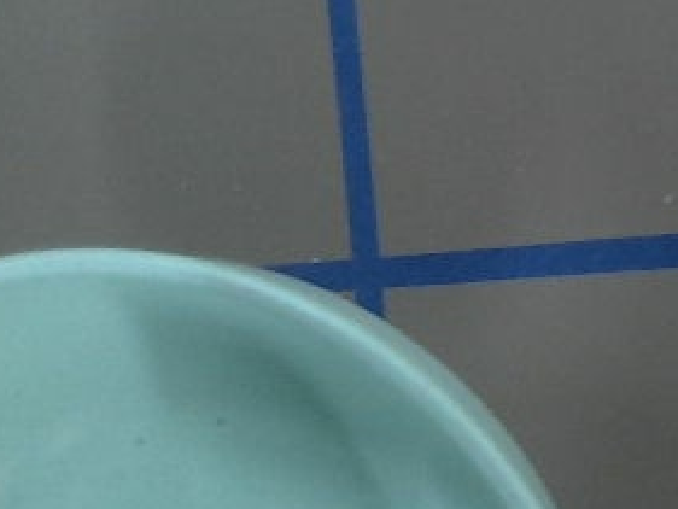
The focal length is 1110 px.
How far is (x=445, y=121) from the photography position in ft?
1.127

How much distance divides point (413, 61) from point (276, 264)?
8.1cm

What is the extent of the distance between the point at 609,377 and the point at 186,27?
7.28 inches

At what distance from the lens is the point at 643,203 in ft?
1.034

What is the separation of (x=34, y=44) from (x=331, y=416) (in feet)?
0.878

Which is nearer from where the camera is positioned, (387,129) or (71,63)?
(387,129)

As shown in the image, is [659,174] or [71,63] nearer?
[659,174]

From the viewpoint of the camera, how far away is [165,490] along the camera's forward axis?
0.208m

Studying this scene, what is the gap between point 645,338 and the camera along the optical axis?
1.039 ft

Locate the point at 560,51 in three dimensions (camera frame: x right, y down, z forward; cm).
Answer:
(6.6, -6.0, 32.5)

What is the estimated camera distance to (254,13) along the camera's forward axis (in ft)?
1.230

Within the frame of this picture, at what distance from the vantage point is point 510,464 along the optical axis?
0.178 m

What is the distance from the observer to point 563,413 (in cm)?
32.9

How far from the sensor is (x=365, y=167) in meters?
0.356

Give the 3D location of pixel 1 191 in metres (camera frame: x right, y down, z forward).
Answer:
(-0.122, -0.024, 0.429)

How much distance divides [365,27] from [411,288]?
0.085 meters

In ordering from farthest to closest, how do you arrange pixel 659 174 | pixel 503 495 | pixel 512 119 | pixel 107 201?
pixel 107 201 > pixel 512 119 > pixel 659 174 > pixel 503 495

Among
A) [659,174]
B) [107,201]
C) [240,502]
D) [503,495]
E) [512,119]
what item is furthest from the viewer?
[107,201]

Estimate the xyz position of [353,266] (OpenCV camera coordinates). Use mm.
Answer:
(5, 4, 359)

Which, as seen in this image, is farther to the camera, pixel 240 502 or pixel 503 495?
pixel 240 502

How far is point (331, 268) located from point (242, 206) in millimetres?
39

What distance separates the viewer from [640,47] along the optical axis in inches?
12.34

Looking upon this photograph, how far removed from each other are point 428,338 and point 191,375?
0.156 m
